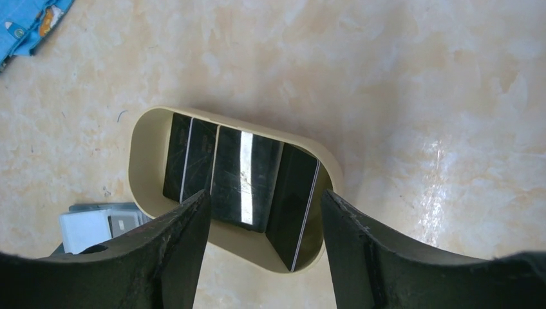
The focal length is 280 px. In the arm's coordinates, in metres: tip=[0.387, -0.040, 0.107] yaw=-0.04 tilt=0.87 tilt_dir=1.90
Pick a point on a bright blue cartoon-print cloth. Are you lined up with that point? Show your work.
Bright blue cartoon-print cloth: pixel (29, 16)
Spot straight below the gripper: (298, 179)
Error right in the picture ≈ -0.349 m
Error up in the picture ≈ 0.174 m
Picture right, in the arm's axes = (cos(yaw), sin(yaw)) = (cos(-0.04), sin(-0.04)) = (0.999, -0.040)
Picture up, in the arm's axes = (-sin(yaw), cos(yaw)) = (0.040, 0.999)
Move = error right · picture right + error up · picture up = -0.349 · (0.999, -0.040) + 0.174 · (0.040, 0.999) = (-0.342, 0.188) m
New position = tip + move = (0.387, -0.040) + (-0.342, 0.188) = (0.045, 0.148) m
Length of the move = √((-0.342)² + 0.188²) = 0.390 m
Lined up (within 0.02 m)? 0.390 ≥ 0.02, so no
